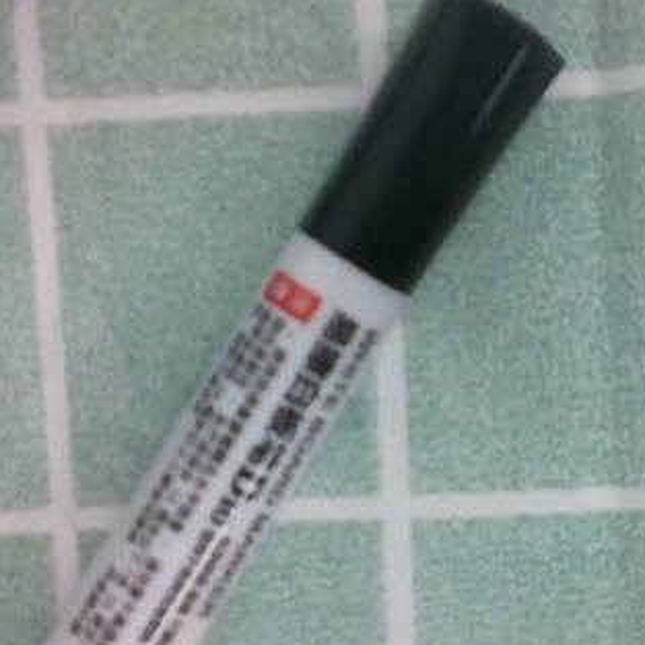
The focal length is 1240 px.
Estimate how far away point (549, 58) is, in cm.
13.5
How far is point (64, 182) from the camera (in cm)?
14.9
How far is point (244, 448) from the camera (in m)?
0.136
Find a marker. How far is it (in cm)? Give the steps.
Location: (470, 75)
Opposite edges: (179, 419), (293, 487)
Span in the image = sqrt((293 - 179)**2 + (487 - 419)**2) = 133 px
Actual span ~ 1.4 cm
Depth = focal length * actual span / span in the image = 1240 * 1.4 / 133 = 13.1 cm
